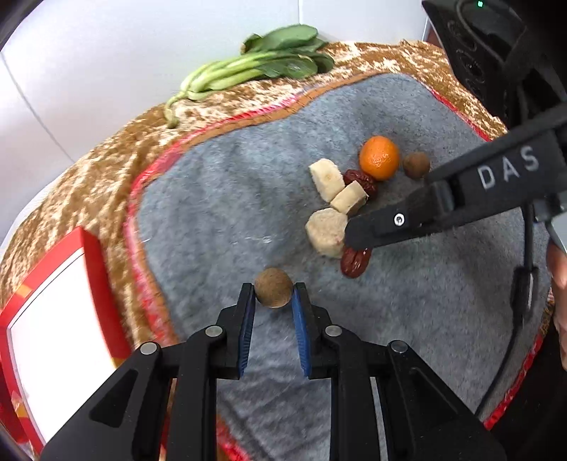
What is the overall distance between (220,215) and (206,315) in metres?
0.07

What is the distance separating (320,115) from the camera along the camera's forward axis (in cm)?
17.9

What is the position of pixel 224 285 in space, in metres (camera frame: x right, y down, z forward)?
(-0.031, 0.035, 0.135)

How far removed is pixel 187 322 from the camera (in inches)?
4.80

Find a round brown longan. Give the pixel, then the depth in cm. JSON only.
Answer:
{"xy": [273, 287], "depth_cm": 11.2}

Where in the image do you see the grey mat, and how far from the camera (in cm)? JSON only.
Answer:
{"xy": [219, 199], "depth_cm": 15.4}

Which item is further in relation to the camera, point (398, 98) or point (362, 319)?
point (398, 98)

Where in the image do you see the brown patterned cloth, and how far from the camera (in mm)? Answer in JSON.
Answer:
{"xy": [106, 170], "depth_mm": 180}

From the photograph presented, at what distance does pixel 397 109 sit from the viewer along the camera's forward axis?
0.623 ft

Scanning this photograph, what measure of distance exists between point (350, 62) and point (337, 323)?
13.57 inches

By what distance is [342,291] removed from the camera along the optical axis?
13.1cm

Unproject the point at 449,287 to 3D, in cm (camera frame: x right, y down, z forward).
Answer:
(12.2, 3.9, 11.0)

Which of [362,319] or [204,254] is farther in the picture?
[204,254]

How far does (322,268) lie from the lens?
0.14 meters

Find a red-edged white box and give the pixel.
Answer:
(53, 337)

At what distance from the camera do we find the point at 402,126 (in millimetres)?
178

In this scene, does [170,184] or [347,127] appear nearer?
[170,184]

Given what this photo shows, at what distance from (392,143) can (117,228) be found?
235mm

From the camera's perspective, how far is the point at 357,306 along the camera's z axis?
124 millimetres

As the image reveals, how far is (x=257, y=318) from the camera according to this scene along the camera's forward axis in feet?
0.41

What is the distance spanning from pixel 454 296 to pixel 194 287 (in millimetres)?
179
